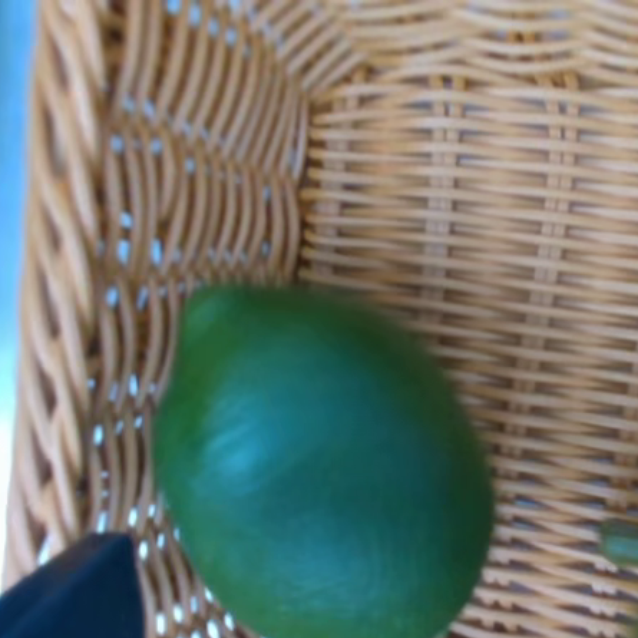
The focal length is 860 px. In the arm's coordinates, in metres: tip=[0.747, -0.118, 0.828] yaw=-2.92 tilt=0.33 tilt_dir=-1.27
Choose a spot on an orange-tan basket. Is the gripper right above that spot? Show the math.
Orange-tan basket: pixel (594, 194)
Where the gripper would land: (472, 514)
Gap right in the image ≈ 0.028 m
Gap up in the image ≈ 0.061 m
Image right, in the arm's axes = (cos(yaw), sin(yaw)) = (cos(-2.92), sin(-2.92)) = (-0.976, -0.220)
Image up, in the arm's axes = (-sin(yaw), cos(yaw)) = (0.220, -0.976)
Move = gap right × image right + gap up × image up = 0.028 × (-0.976, -0.220) + 0.061 × (0.220, -0.976) = (-0.014, -0.066) m
Target = tip + move = (0.747, -0.118) + (-0.014, -0.066) = (0.733, -0.184) m
Distance to move = √((-0.014)² + (-0.066)²) = 0.067 m
Lined up (within 0.02 m)? 0.067 ≥ 0.02, so no
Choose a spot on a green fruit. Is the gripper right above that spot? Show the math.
Green fruit: pixel (323, 476)
Where the gripper would land: (472, 514)
Gap right in the image ≈ -0.025 m
Gap up in the image ≈ 0.009 m
Image right, in the arm's axes = (cos(yaw), sin(yaw)) = (cos(-2.92), sin(-2.92)) = (-0.976, -0.220)
Image up, in the arm's axes = (-sin(yaw), cos(yaw)) = (0.220, -0.976)
Move = gap right × image right + gap up × image up = -0.025 × (-0.976, -0.220) + 0.009 × (0.220, -0.976) = (0.026, -0.003) m
Target = tip + move = (0.747, -0.118) + (0.026, -0.003) = (0.773, -0.121) m
Distance to move = √(0.026² + (-0.003)²) = 0.026 m
Lined up (within 0.02 m)? 0.026 ≥ 0.02, so no
